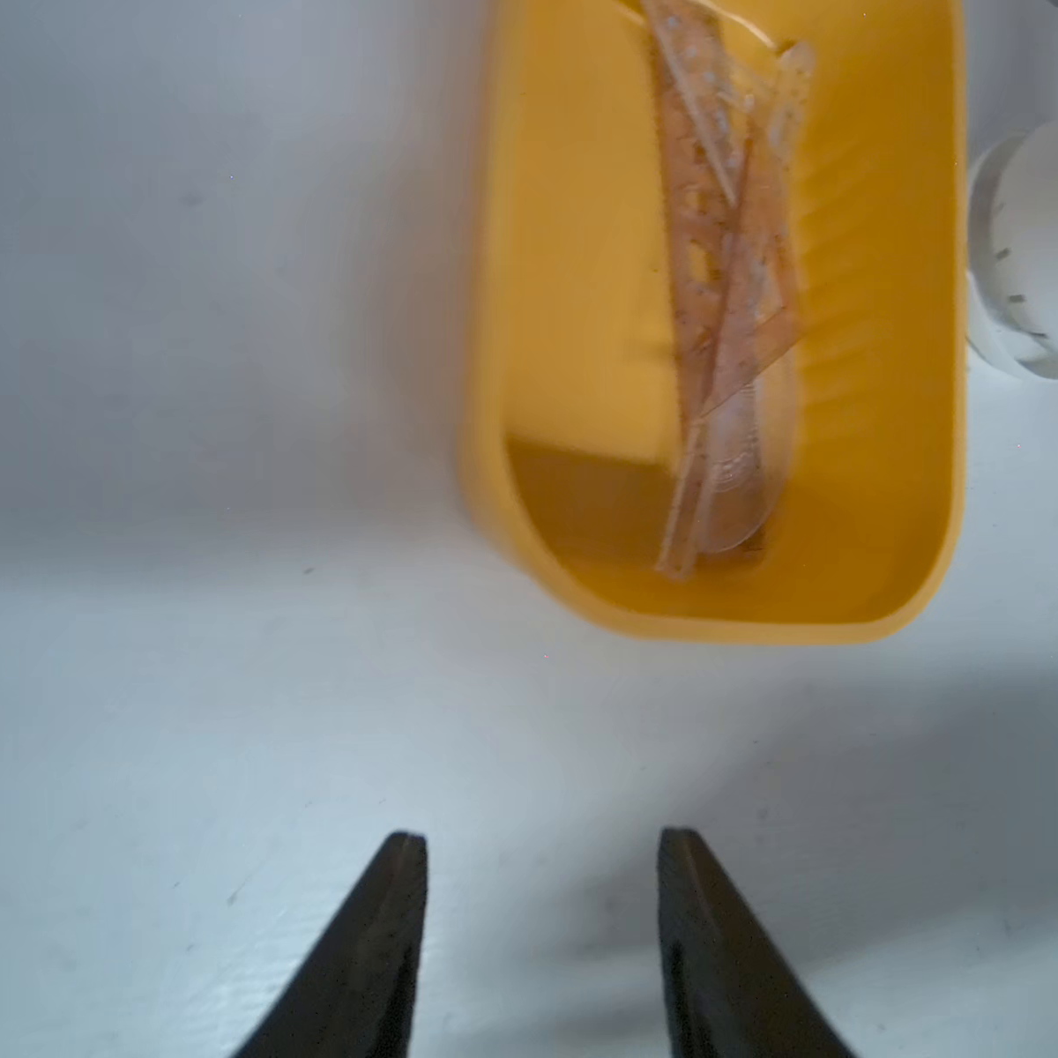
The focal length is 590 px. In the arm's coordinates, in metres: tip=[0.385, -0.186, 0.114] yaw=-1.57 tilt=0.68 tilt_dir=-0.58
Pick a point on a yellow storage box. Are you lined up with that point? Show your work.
Yellow storage box: at (891, 367)
Spot straight below the gripper: (416, 713)
Gap right in the picture ≈ 0.158 m
Gap up in the picture ≈ 0.111 m
Picture right, in the arm's axes = (cos(yaw), sin(yaw)) = (cos(-1.57), sin(-1.57)) = (0.001, -1.000)
Picture up, in the arm's axes = (-sin(yaw), cos(yaw)) = (1.000, 0.001)
Move = gap right × picture right + gap up × picture up = 0.158 × (0.001, -1.000) + 0.111 × (1.000, 0.001) = (0.111, -0.158) m
Target = tip + move = (0.385, -0.186) + (0.111, -0.158) = (0.496, -0.344) m
Distance to move = √(0.111² + (-0.158)²) = 0.193 m
Lined up (within 0.02 m)? 0.193 ≥ 0.02, so no
